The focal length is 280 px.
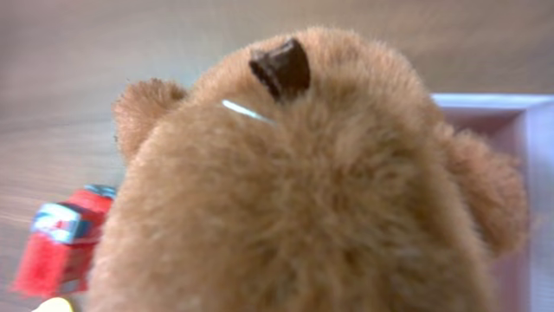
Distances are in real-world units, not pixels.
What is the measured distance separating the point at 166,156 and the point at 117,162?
0.284 meters

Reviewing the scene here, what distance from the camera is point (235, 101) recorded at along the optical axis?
6.9cm

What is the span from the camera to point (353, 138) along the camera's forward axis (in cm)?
6.1

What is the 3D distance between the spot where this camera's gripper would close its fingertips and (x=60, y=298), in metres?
0.327

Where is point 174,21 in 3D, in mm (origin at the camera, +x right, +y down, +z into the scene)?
(-114, -152, 318)

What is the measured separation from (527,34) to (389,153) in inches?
9.05

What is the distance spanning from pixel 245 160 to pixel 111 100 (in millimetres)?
330

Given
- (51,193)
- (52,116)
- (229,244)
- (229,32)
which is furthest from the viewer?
(52,116)

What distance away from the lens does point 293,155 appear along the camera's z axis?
61mm

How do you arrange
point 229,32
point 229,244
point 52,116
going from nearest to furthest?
point 229,244 → point 229,32 → point 52,116

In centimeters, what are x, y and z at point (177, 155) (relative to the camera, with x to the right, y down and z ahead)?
(-2.2, 0.0, 6.4)

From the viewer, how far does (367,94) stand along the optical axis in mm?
68

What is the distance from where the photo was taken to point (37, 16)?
40.6 cm

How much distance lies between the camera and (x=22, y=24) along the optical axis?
416 millimetres

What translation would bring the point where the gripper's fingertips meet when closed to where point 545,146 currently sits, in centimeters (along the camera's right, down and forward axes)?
(11.8, -3.9, 2.6)

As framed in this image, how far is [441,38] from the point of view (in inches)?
8.70

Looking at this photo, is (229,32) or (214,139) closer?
(214,139)

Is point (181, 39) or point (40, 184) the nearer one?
point (181, 39)

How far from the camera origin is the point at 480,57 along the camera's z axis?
20.9cm

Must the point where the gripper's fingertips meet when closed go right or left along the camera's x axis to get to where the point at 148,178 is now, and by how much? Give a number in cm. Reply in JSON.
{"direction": "left", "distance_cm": 2.8}

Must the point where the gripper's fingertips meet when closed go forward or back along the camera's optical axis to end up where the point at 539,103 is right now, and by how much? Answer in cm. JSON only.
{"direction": "forward", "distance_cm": 2.7}

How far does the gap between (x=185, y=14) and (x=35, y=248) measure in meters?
0.271

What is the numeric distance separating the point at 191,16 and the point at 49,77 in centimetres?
22.4

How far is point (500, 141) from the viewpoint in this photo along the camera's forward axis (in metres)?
0.147

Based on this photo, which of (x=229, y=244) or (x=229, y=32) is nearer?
(x=229, y=244)

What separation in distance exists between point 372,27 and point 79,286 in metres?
0.349

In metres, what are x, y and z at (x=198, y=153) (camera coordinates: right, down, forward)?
(-0.017, 0.000, 0.063)
